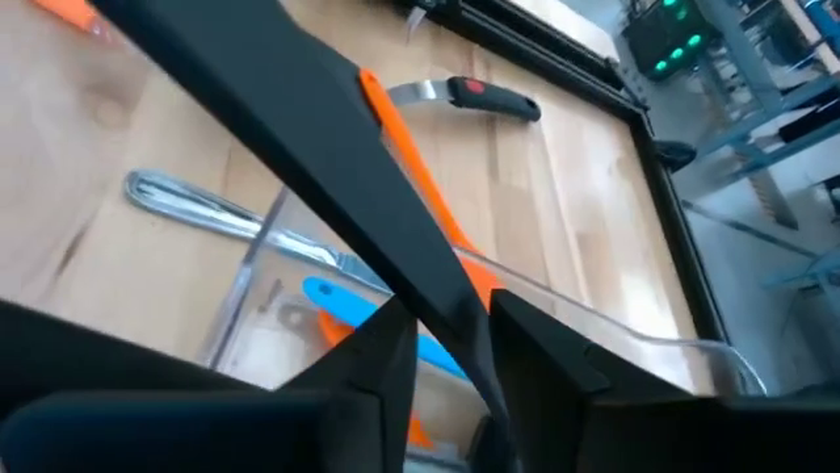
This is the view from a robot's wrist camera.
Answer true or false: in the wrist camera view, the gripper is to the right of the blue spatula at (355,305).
True.
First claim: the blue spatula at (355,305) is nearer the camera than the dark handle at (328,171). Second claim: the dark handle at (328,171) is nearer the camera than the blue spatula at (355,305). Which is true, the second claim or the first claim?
The second claim.
